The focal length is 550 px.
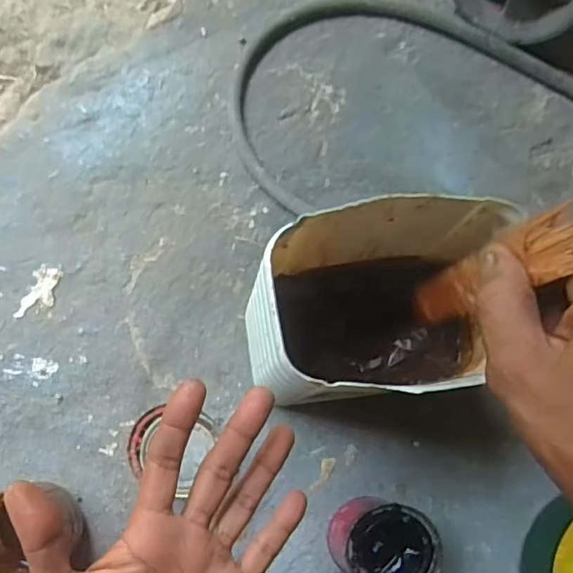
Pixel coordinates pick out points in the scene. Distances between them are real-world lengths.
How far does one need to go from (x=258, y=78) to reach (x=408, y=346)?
0.978ft

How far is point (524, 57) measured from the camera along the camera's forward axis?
1.985 feet

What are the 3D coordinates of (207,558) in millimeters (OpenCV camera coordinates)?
(-44, 151, 271)

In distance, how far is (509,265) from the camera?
267 mm

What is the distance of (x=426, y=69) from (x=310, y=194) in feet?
0.527

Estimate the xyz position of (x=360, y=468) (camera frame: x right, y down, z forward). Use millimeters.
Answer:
(65, 171, 491)

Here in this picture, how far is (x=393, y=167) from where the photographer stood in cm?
58.2

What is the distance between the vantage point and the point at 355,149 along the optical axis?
58.0 centimetres

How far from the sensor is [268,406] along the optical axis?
0.297 m

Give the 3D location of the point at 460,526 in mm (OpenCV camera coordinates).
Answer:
(155, 223, 489)

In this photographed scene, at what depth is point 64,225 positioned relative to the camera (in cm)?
52.6

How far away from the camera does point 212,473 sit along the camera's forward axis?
28.5cm

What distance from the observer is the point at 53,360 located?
0.481 m

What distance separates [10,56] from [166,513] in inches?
24.54

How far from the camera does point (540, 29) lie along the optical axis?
0.586 metres
